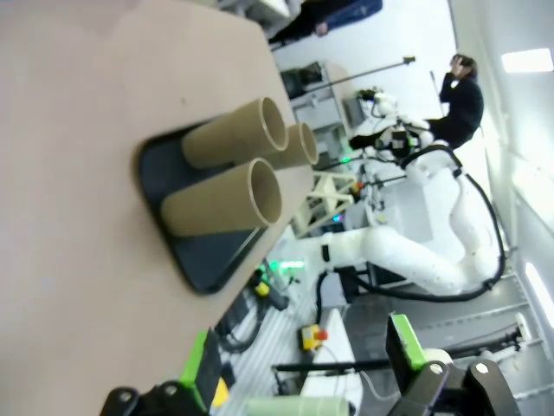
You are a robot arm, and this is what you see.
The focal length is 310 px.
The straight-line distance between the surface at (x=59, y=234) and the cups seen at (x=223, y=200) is 0.20 metres.
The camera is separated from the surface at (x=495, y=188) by 3.65 metres.
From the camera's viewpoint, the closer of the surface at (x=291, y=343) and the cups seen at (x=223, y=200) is the cups seen at (x=223, y=200).
